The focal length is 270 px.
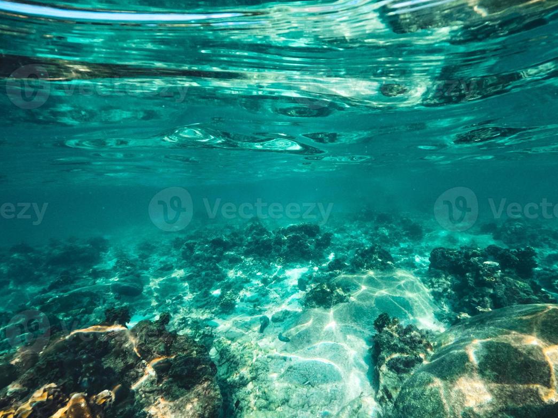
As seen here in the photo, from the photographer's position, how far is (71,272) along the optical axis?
18.8 m

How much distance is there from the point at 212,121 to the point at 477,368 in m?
15.8

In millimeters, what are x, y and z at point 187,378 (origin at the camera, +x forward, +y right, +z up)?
(4844, -1620, -3088)

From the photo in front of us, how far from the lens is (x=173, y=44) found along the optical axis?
858 centimetres

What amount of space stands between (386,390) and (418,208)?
141 ft

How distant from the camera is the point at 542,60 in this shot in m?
8.90

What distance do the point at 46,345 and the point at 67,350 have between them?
0.49 m

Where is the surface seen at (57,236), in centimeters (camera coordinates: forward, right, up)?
(4849, -3628, -481)

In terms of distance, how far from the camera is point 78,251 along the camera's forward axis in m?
22.7

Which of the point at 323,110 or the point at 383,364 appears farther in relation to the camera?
the point at 323,110

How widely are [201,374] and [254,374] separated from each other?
2.31 metres

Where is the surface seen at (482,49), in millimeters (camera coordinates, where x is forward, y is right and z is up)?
(8375, 6696, 5206)

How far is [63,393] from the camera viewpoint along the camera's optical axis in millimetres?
3970

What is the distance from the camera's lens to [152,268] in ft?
61.4

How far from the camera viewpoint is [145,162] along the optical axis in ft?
94.1

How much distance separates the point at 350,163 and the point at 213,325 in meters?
26.0

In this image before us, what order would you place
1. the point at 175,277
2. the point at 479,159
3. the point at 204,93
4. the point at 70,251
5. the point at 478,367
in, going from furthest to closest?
the point at 479,159 > the point at 70,251 > the point at 175,277 > the point at 204,93 > the point at 478,367

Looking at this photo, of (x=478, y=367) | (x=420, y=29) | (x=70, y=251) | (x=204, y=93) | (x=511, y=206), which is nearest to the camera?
(x=478, y=367)

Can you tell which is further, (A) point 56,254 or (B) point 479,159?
(B) point 479,159

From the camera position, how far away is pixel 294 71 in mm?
10044

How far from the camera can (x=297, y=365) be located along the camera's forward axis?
6.85 meters

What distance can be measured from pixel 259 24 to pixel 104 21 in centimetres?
389

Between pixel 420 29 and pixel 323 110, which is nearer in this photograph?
pixel 420 29
